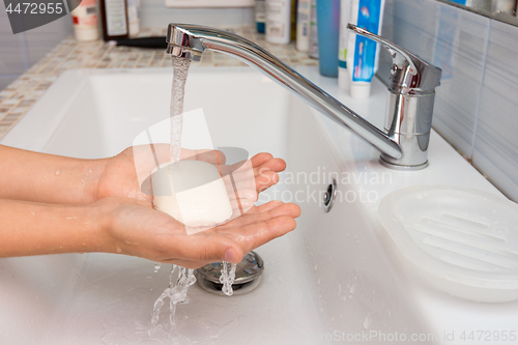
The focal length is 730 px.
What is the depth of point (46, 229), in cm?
53.9
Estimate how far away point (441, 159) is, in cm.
63.8
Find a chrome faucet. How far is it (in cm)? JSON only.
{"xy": [400, 101], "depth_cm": 59.6}
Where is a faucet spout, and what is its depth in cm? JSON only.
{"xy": [280, 74], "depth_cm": 54.8}
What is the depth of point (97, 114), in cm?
86.1
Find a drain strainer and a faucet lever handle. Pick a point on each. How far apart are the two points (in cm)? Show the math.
Drain strainer: pixel (241, 275), depth ~ 68.4 cm
Faucet lever handle: pixel (405, 66), depth ~ 58.0 cm
Offset in the image plane ~ 22.3 cm
Depth offset = 68.4 - 58.0 = 10.4 cm
Total distance = sqrt(offset in the image plane**2 + depth offset**2) = sqrt(22.3**2 + 10.4**2) = 24.6 cm
